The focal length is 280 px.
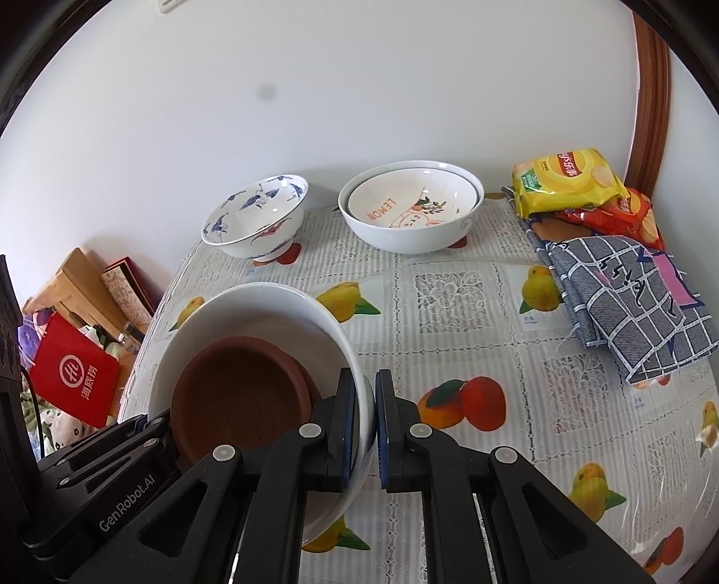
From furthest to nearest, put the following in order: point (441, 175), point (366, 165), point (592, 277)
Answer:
point (366, 165) > point (441, 175) > point (592, 277)

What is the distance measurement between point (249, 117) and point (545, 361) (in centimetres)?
53.6

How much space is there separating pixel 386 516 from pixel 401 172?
443 mm

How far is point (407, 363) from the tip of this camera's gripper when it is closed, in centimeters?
14.1

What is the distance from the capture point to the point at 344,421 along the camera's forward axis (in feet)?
0.266

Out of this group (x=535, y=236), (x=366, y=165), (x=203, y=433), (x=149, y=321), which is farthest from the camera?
(x=149, y=321)

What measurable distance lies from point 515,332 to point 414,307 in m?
0.115

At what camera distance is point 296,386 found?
0.108m

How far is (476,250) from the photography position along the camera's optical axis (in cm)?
34.0

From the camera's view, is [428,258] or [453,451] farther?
[428,258]

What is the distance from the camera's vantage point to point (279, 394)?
0.369ft

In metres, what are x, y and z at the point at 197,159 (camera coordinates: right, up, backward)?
(-0.316, 0.278, -0.398)

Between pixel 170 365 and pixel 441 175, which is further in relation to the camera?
pixel 441 175

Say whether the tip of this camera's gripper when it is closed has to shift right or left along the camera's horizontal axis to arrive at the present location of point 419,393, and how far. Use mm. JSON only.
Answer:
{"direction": "right", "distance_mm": 49}

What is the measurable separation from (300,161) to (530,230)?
0.383 m

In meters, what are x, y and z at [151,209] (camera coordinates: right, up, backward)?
(-0.488, 0.221, -0.464)

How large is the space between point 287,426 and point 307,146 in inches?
17.13

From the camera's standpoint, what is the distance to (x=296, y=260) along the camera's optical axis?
15.52 inches

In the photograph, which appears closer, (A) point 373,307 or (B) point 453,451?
(B) point 453,451

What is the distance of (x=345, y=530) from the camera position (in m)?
0.175

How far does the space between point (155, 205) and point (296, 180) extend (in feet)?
1.207

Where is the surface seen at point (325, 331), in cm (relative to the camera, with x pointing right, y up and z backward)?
(-1.7, -1.0, -11.5)

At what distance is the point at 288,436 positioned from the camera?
0.074 m

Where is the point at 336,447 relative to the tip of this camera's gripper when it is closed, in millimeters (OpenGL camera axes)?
(-9, -4, 57)

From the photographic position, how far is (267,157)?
0.409m

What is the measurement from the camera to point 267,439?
4.12 inches

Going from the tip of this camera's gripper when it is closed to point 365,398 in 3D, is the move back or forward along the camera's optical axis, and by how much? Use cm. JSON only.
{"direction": "back", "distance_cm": 4.2}
